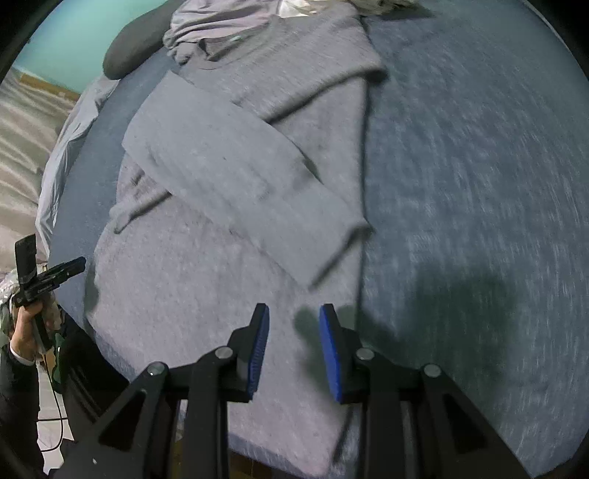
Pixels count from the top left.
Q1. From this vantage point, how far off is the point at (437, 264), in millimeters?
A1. Roughly 129 millimeters

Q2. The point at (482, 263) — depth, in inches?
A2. Roughly 4.5 inches

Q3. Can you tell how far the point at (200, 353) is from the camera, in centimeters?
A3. Roughly 18.3 centimeters

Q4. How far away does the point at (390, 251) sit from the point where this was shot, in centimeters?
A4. Roughly 14.5 centimeters

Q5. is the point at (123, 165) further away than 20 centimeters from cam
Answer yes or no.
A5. Yes

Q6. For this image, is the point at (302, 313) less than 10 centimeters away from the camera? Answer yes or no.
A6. No

